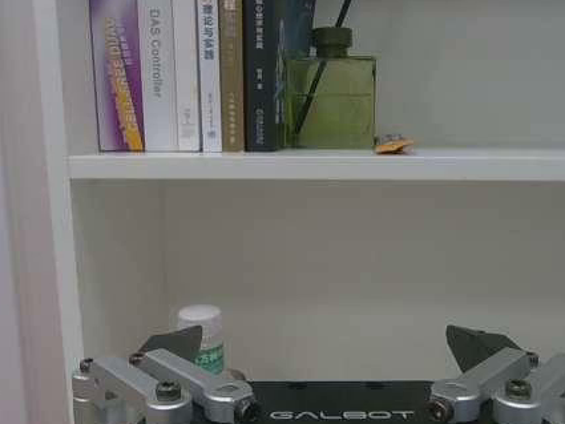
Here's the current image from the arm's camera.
depth of pixel <63, 63> - 16 inches
distance camera to pixel <337, 36> - 20 inches
pixel <366, 112> depth - 20 inches
depth to pixel <408, 48> - 24 inches
proximity winner pixel <204, 99> vs pixel <43, 411> - Pixel <204, 99>
